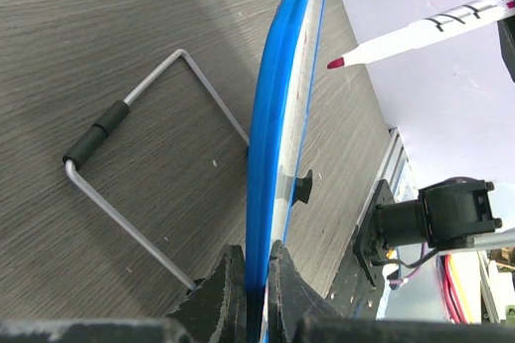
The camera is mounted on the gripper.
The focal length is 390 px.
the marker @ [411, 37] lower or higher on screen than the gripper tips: Higher.
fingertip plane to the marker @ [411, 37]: 6.5cm.
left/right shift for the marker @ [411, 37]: 6.2cm to the right.
